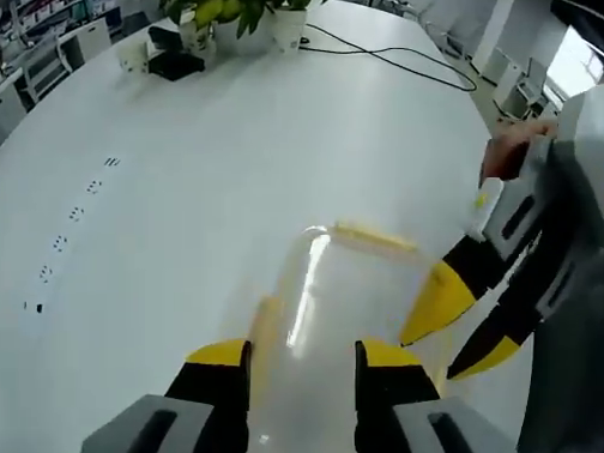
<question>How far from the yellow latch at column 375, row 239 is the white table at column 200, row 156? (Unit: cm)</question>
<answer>21.7 centimetres</answer>
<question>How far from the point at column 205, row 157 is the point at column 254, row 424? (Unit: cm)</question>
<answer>27.6 centimetres</answer>
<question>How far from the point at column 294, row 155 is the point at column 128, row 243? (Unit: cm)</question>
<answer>20.8 centimetres</answer>
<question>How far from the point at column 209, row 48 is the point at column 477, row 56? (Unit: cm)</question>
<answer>454.4 centimetres</answer>
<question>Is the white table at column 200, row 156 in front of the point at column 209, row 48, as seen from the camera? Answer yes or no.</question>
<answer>yes</answer>
